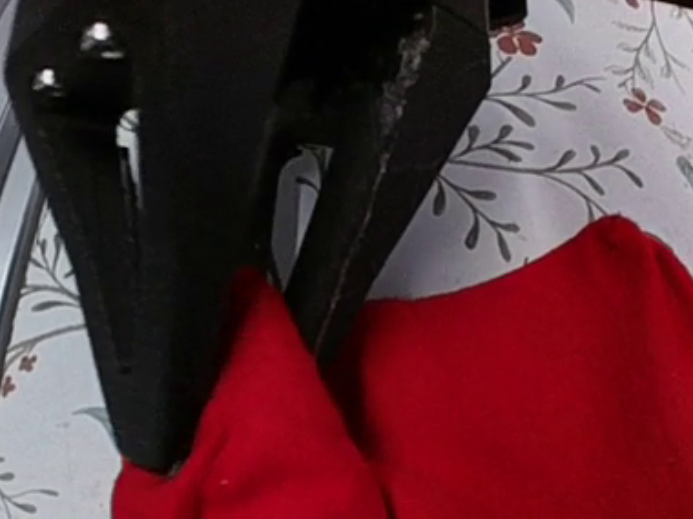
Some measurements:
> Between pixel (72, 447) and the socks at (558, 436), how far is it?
9cm
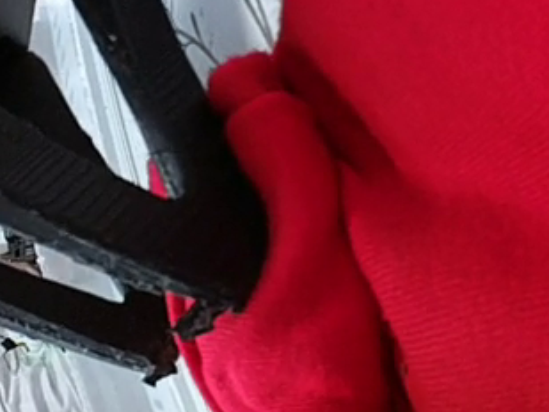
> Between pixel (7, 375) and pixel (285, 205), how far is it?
96cm
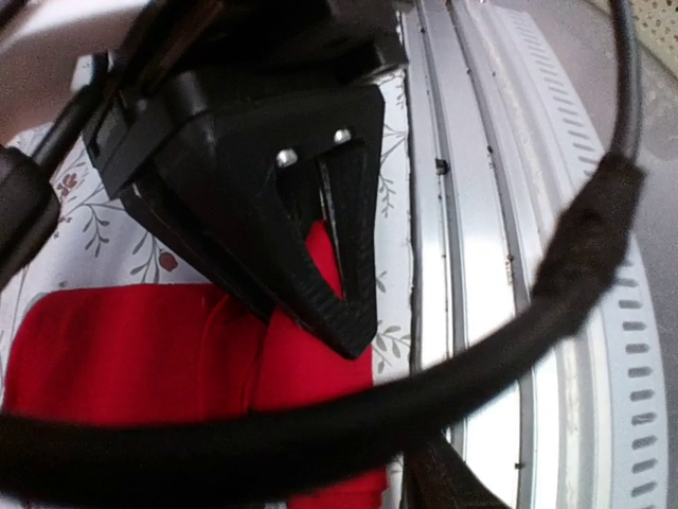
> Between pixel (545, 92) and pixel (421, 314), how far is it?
18cm
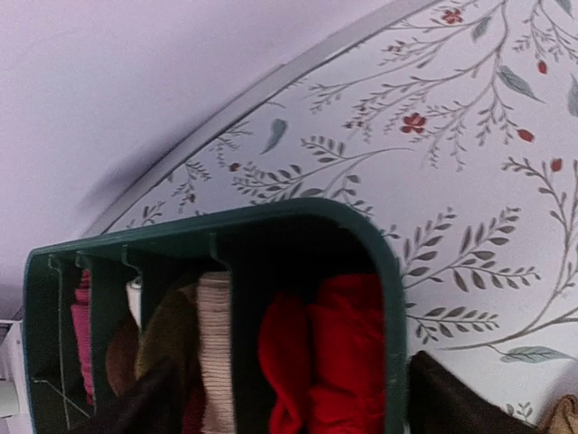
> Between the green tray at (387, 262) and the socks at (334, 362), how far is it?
6cm
